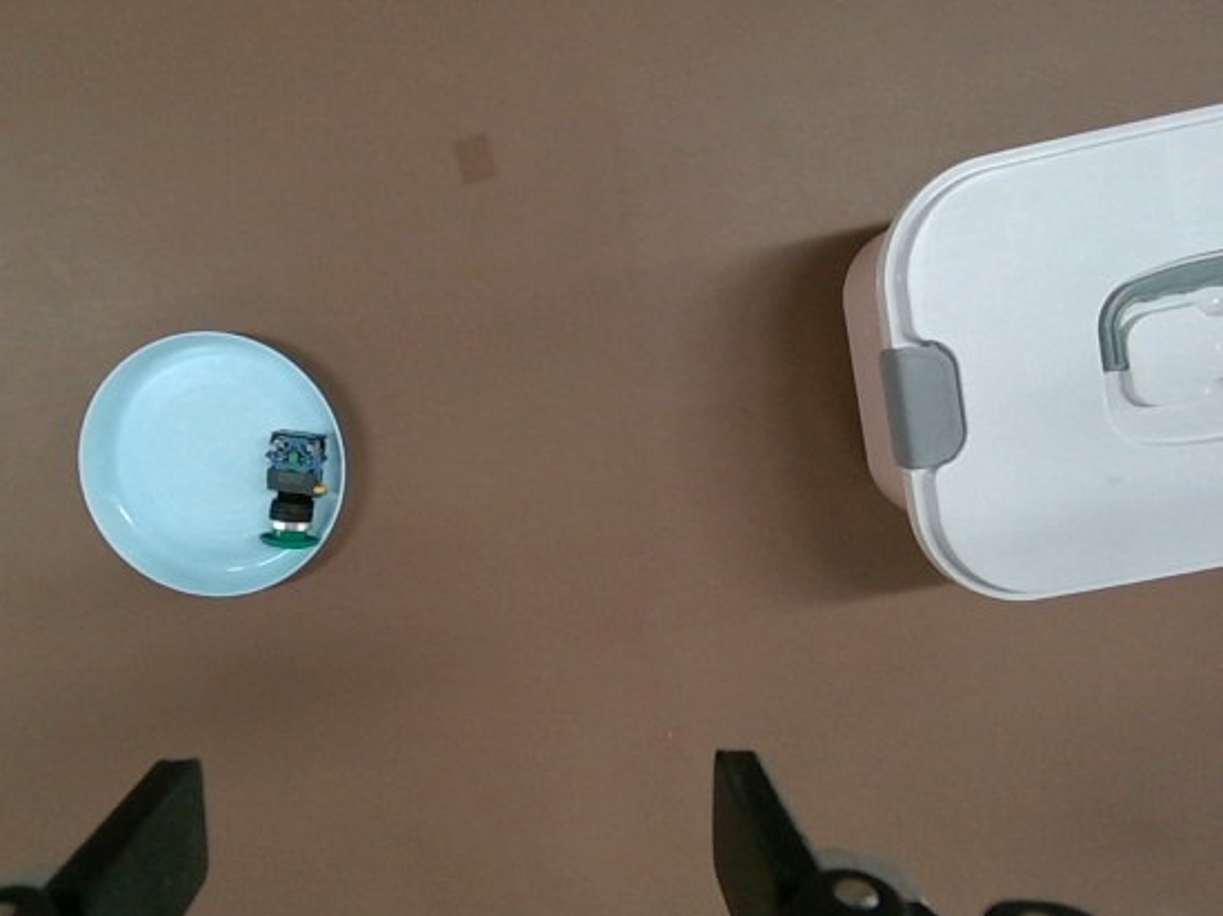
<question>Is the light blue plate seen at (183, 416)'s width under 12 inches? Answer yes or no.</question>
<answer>yes</answer>
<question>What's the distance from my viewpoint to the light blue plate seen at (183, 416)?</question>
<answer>approx. 24 inches</answer>
